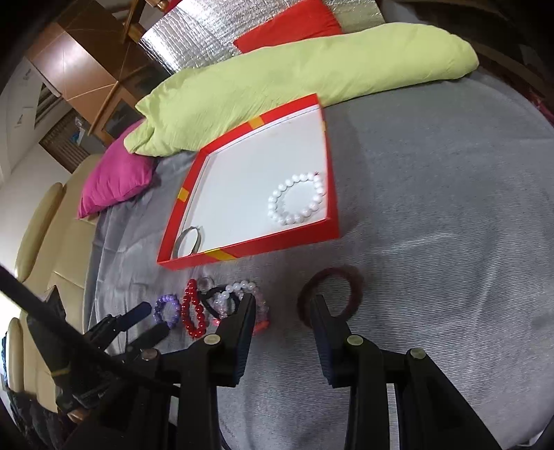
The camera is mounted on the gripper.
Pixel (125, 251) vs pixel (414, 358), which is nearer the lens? It's pixel (414, 358).
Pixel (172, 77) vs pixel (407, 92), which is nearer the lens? It's pixel (407, 92).
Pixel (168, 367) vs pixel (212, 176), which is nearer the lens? It's pixel (168, 367).
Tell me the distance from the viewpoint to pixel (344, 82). Approximately 10.4 inches.
